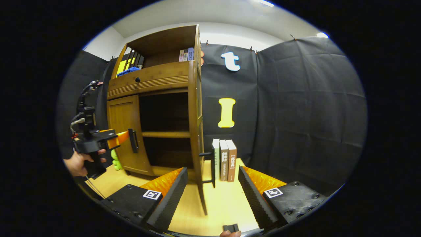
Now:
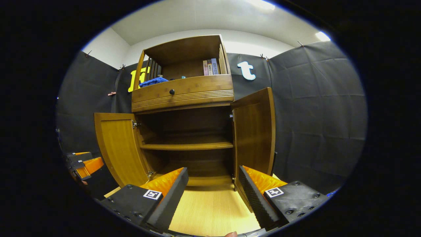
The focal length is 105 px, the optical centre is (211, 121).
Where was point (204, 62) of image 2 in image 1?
[181, 51]
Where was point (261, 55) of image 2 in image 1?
[250, 47]
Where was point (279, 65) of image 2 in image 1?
[268, 58]
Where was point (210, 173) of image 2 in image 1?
[177, 165]
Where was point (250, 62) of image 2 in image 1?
[236, 53]
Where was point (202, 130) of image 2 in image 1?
[175, 120]
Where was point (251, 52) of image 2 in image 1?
[240, 44]
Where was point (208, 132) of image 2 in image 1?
[180, 123]
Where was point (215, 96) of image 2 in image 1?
[175, 82]
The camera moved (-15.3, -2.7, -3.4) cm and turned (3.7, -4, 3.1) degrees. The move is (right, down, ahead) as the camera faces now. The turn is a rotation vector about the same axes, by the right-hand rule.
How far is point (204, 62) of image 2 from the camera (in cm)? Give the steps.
Match in image 1: (181, 51)
Lens distortion: too large to triangulate
Depth ~ 67.6 cm
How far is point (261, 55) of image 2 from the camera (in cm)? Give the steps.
Match in image 1: (250, 47)
Lens distortion: too large to triangulate
Depth ~ 100.6 cm
